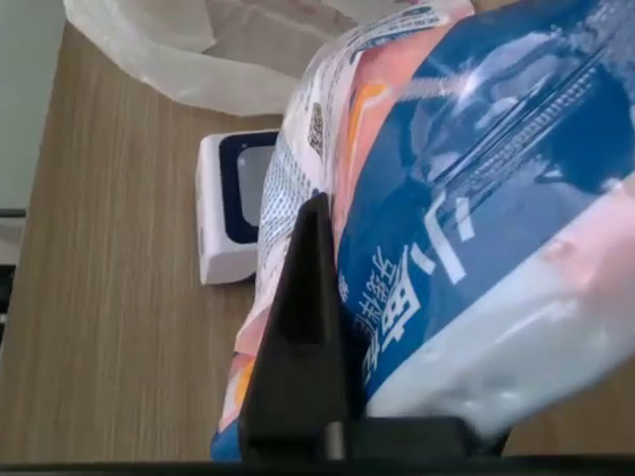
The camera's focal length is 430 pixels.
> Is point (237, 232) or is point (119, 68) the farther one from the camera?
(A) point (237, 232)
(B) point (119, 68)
B
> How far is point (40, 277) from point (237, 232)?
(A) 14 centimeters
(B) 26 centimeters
A
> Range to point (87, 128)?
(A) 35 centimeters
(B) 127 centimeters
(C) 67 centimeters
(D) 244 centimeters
A
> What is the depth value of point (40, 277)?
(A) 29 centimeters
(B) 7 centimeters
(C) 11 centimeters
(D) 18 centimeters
A
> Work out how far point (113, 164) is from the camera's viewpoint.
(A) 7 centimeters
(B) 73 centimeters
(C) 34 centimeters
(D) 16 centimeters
C
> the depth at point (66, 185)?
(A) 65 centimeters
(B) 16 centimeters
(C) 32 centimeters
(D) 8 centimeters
C
